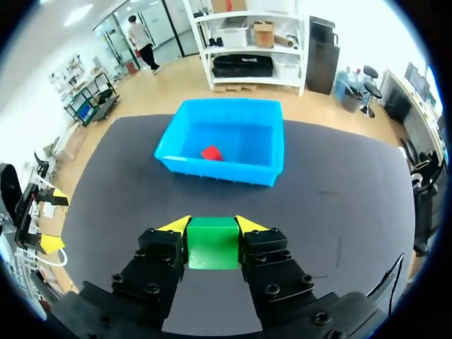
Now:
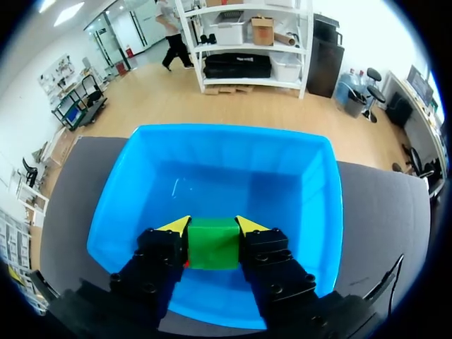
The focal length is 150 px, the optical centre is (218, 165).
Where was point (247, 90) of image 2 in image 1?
[252, 88]
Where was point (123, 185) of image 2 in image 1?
[177, 128]
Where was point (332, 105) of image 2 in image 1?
[330, 101]
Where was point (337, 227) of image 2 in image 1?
[283, 133]
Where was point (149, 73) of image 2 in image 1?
[158, 72]
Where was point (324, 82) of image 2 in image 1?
[322, 80]
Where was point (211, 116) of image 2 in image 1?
hidden
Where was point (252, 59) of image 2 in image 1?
[256, 60]
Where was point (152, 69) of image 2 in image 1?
[161, 69]
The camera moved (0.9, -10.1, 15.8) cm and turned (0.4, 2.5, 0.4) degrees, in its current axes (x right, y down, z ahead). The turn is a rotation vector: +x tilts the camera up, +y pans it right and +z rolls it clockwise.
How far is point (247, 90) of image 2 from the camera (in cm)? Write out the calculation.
Same point in image 1: (252, 88)
Lens distortion: too large to triangulate
Estimated depth ≈ 140.3 cm
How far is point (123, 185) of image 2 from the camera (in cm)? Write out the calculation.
Same point in image 1: (177, 128)
Lens distortion: too large to triangulate
Estimated depth ≈ 15.1 cm
